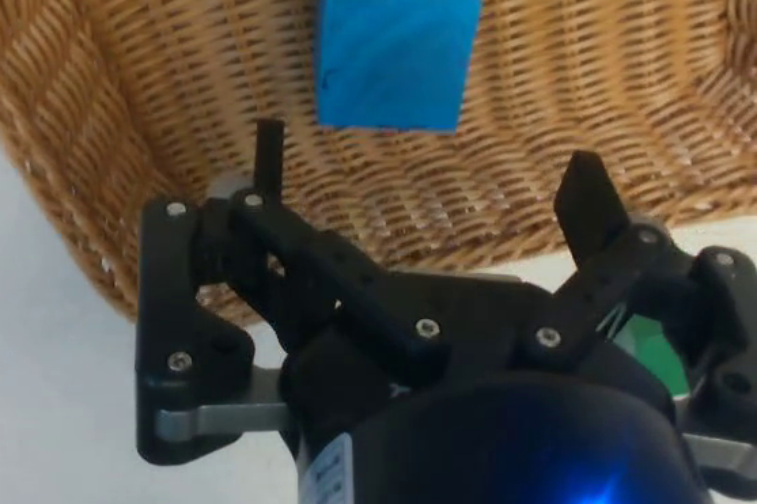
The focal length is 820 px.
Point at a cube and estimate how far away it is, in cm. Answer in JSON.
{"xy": [398, 0], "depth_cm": 26.3}
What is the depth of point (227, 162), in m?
0.360
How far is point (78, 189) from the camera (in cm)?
31.3
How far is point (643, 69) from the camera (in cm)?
34.4
